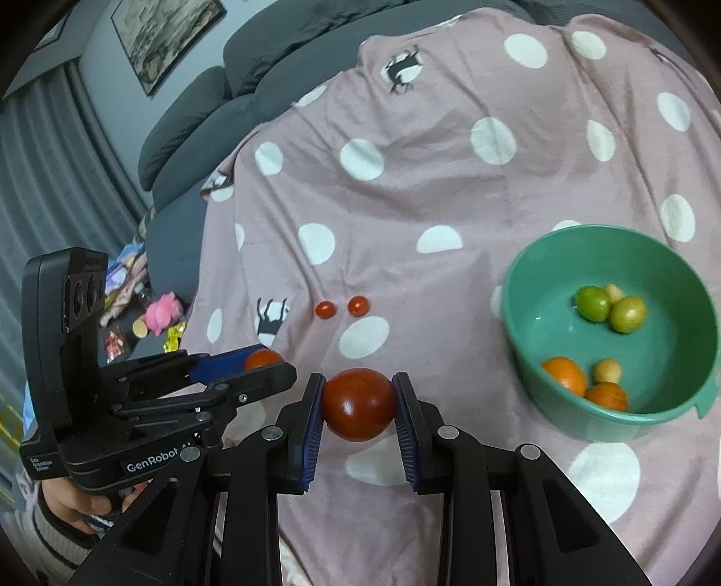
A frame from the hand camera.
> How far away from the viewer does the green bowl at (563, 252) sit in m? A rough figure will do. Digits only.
0.22
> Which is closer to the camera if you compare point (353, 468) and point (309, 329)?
point (353, 468)
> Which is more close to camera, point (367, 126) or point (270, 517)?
point (270, 517)
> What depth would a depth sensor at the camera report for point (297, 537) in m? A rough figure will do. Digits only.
0.17
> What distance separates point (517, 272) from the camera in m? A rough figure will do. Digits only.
0.21
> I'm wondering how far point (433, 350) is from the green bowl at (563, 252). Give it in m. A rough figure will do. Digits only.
0.17
